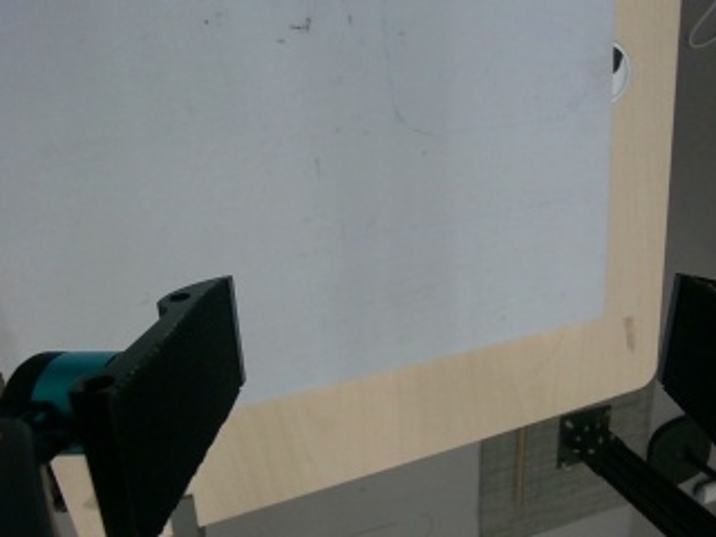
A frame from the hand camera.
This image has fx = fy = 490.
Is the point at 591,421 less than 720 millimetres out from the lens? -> no
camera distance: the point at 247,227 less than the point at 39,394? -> no
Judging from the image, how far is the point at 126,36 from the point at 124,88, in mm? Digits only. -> 31
